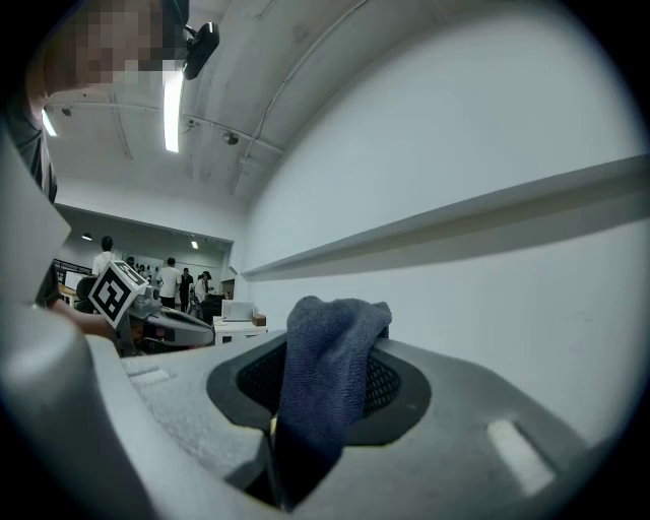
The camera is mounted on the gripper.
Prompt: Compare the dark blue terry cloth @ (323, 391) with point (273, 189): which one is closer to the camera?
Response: The dark blue terry cloth @ (323, 391)

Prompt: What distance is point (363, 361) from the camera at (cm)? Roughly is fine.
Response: ~7 centimetres

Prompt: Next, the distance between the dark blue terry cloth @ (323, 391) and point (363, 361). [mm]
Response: ~31 millimetres

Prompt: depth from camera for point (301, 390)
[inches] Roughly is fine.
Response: ~3 inches

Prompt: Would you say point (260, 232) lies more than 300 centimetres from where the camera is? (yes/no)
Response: No

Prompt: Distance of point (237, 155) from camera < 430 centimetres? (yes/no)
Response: Yes

